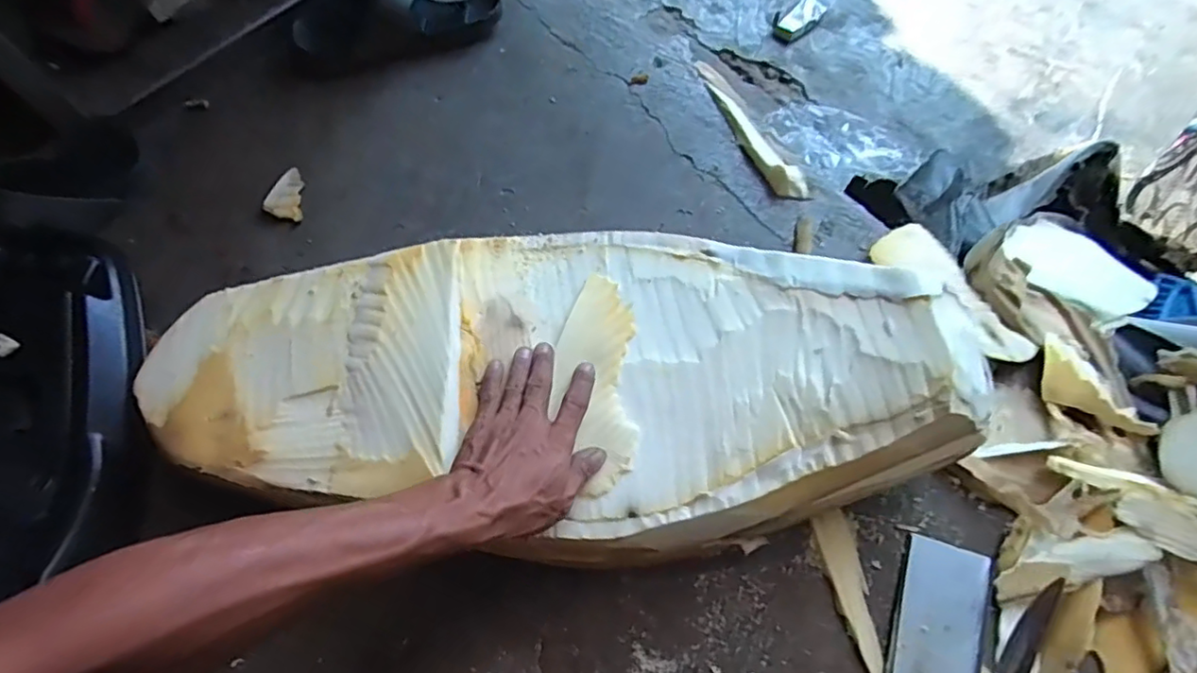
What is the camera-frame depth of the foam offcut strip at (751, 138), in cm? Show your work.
Opposite edges: (716, 87), (795, 200)
Actual span across the view ~ 16.3 cm
Apparent span = sqrt((795 - 716)**2 + (200 - 87)**2) = 138 px
Focal length ~ 600 px
Depth = focal length * actual span / apparent span = 600 * 16.3 / 138 = 70.9 cm
